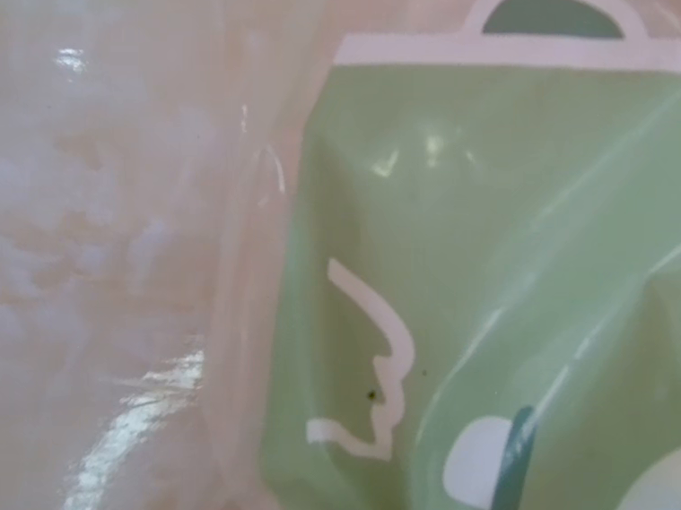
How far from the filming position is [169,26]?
6.45 inches

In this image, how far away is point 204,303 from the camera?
0.514 feet

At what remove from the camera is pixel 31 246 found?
0.154m

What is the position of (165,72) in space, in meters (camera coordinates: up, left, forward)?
(0.044, 0.044, 0.162)

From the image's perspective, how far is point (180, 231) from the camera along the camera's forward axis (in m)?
0.158

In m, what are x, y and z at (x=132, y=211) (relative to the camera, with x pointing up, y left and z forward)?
(0.010, 0.050, 0.157)

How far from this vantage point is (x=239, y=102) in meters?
0.164

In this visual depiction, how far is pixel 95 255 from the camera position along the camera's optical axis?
0.509 feet

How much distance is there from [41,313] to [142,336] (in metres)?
0.023

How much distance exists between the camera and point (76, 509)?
0.485 ft

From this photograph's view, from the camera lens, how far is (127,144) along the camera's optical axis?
0.522ft

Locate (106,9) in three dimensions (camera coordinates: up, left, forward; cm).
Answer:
(5.9, 5.8, 16.3)

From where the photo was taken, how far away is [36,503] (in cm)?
14.7
